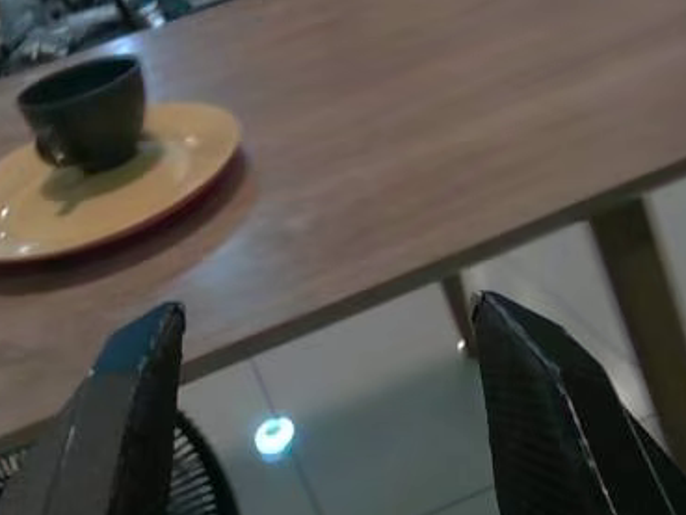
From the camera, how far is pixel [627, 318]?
I'd estimate 0.551 m.
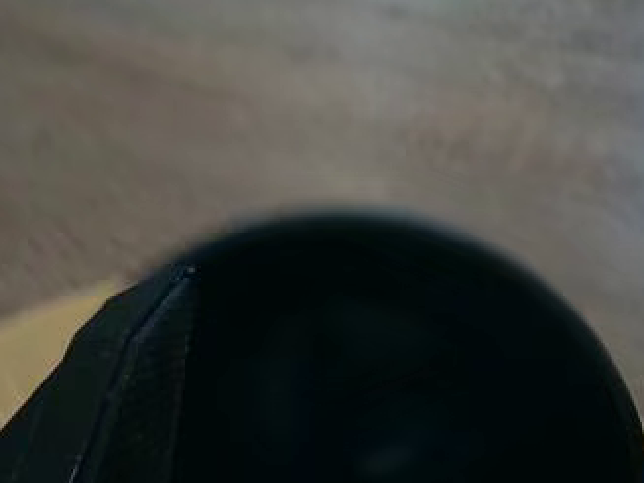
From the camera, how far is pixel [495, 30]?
I'd estimate 0.335 m.
